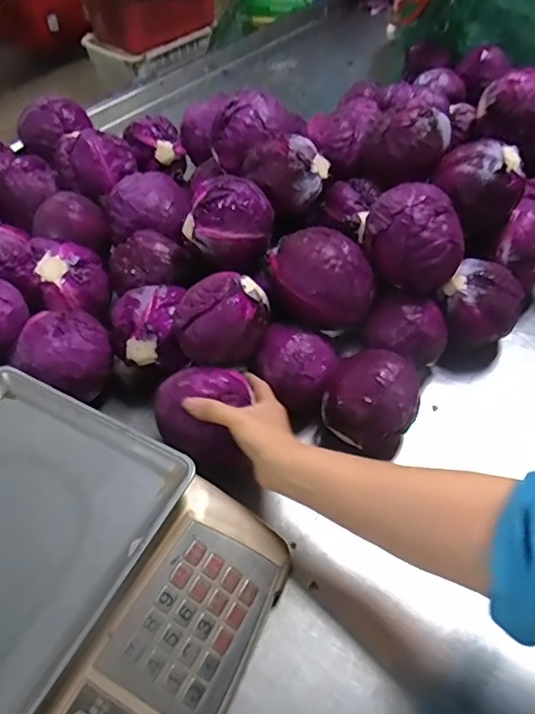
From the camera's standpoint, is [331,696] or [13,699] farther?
[331,696]

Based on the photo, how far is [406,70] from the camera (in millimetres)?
1035

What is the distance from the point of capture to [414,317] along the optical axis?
571mm

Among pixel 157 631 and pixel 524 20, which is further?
pixel 524 20

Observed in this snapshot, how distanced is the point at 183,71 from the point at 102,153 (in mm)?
496

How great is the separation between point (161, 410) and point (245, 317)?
12.3 centimetres

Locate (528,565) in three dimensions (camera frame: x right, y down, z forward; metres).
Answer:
(0.147, 0.117, 0.291)

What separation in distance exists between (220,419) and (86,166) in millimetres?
472

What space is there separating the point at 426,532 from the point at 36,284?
0.512m

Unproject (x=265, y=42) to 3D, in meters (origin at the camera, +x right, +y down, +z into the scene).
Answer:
(-0.005, -0.758, 1.251)

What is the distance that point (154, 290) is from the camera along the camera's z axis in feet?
1.946

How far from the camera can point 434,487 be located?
0.383 m

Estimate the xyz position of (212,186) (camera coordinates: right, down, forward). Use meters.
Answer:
(-0.061, -0.189, 0.575)

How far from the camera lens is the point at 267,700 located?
43.1 centimetres

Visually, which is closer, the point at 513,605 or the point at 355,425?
the point at 513,605

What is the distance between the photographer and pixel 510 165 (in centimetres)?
58.2

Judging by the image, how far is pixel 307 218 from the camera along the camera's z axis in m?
0.668

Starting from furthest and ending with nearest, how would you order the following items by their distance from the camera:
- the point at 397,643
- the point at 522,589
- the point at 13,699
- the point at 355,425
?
the point at 355,425, the point at 397,643, the point at 13,699, the point at 522,589

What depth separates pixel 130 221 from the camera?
2.273 feet

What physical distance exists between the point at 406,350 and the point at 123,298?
0.323 meters

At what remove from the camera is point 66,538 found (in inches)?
16.69

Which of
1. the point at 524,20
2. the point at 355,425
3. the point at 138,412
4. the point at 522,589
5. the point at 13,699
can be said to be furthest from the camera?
the point at 524,20

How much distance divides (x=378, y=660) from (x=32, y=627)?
0.923ft
